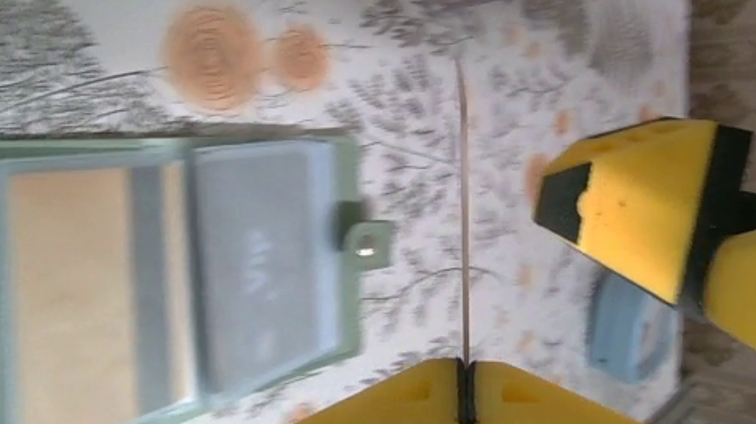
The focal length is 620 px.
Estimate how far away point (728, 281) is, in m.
0.107
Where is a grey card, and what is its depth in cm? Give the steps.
Pixel: (265, 195)
Edges: (263, 143), (274, 380)
Size in the image = sqrt((274 - 263)^2 + (380 - 143)^2) = 237 px
True size ≈ 9.6 cm
Distance = focal length * true size / size in the image = 620 * 9.6 / 237 = 25.1 cm
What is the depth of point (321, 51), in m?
0.279
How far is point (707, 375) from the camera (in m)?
0.761
